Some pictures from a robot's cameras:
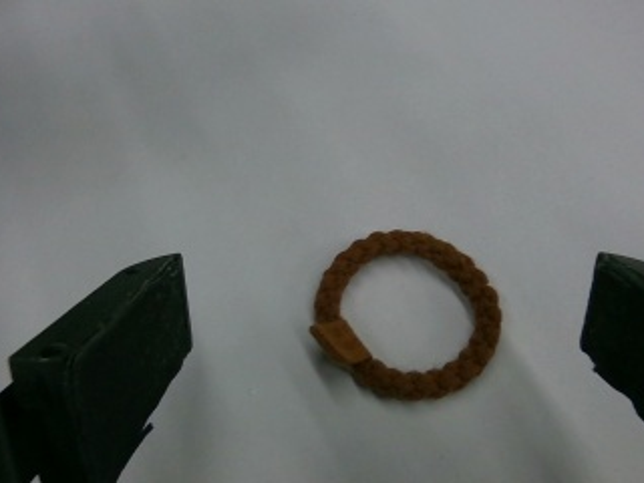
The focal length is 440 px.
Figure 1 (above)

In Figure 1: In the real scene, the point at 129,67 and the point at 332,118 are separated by 0.093 m, point to point.
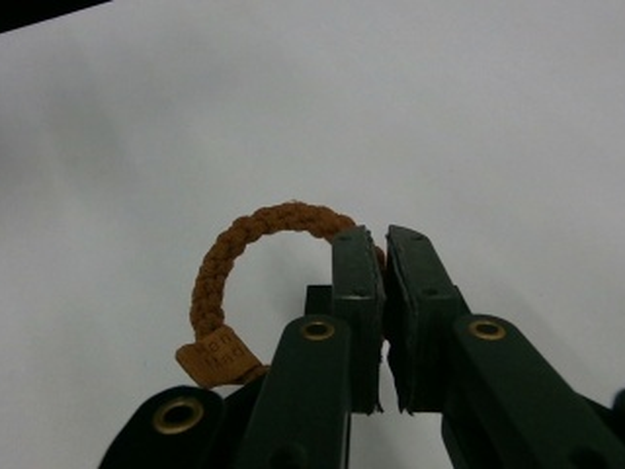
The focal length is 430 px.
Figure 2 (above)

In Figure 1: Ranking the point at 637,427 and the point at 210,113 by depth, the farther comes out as the point at 210,113.
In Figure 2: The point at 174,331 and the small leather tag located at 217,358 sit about 0.073 m from each other.
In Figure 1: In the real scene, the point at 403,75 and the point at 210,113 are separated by 0.080 m, point to point.
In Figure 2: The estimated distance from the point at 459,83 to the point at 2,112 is 0.225 m.
